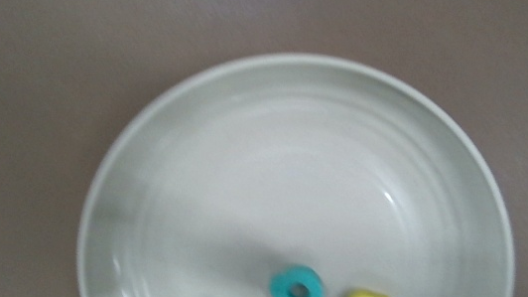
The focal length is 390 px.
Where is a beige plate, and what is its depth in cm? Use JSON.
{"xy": [167, 174], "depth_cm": 18.6}
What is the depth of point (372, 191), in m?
0.188
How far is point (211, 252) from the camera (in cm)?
19.5
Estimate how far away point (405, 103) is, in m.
0.168
